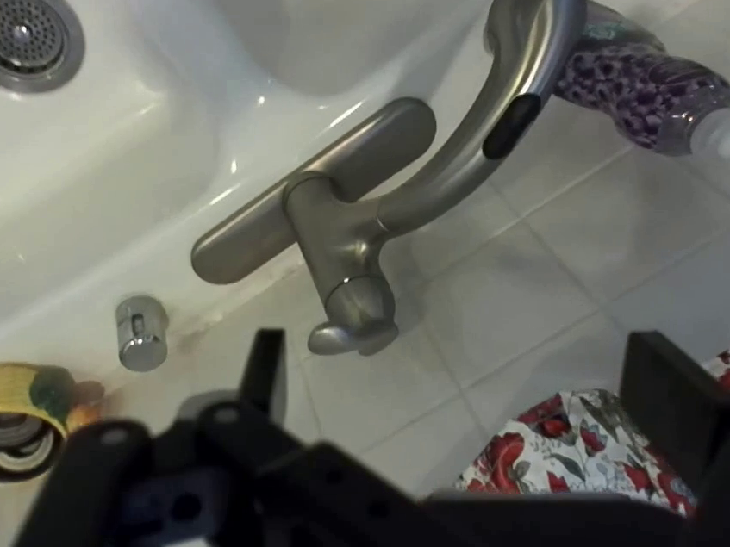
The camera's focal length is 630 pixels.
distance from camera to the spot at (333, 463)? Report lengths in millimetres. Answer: approximately 94 millimetres
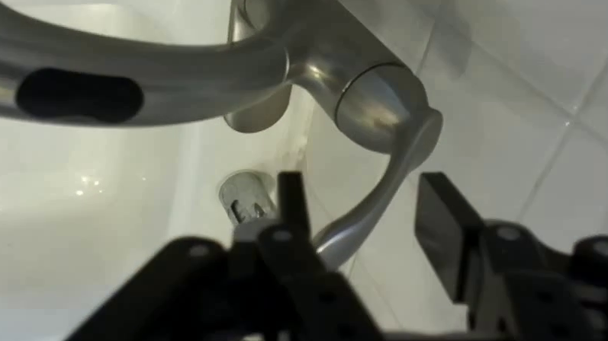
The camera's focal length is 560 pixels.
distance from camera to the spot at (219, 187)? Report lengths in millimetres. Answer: approximately 541 millimetres
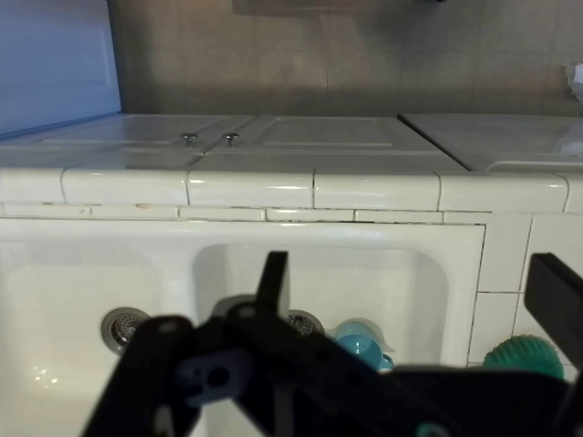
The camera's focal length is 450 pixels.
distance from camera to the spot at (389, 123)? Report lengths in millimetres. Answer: approximately 1203 millimetres
